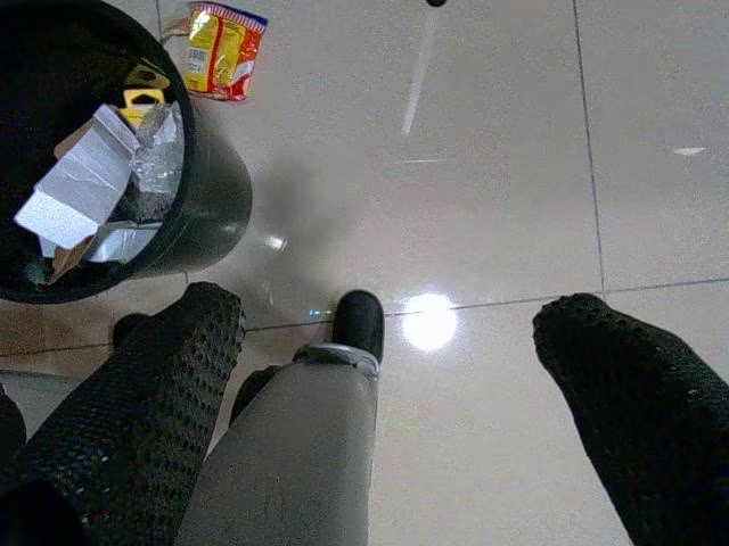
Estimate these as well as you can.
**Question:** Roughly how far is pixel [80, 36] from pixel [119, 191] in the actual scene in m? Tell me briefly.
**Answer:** Close to 0.155 m.

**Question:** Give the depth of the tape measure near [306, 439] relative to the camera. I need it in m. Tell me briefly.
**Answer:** I can't tell, because I don't see any tape measure.

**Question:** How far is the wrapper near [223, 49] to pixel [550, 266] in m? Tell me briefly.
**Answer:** About 0.516 m.

